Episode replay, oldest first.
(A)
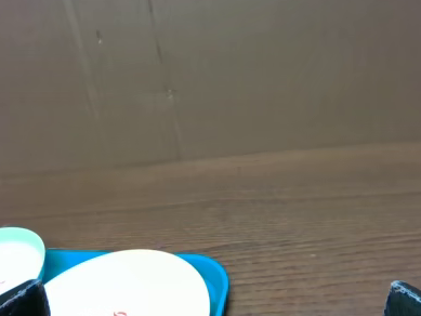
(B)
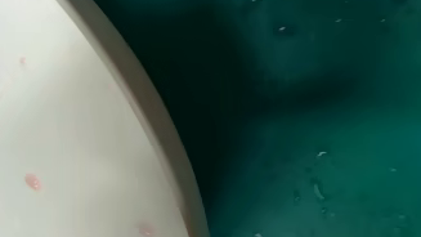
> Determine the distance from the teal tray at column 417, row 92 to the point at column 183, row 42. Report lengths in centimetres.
6.9 cm.
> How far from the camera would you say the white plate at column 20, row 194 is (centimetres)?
11.3 cm.
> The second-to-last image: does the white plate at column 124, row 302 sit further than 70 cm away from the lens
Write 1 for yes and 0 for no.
0
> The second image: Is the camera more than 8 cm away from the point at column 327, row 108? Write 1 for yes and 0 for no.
1
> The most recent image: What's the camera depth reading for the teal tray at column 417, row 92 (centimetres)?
11.5 cm.
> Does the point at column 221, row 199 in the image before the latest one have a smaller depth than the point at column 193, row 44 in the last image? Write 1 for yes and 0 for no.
0
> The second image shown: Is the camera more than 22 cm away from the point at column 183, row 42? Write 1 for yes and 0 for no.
0
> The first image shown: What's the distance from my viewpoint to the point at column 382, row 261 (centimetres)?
32.9 cm.
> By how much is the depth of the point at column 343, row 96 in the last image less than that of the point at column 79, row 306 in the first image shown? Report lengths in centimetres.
21.7 cm.
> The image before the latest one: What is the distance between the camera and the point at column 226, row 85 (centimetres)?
58.3 cm.
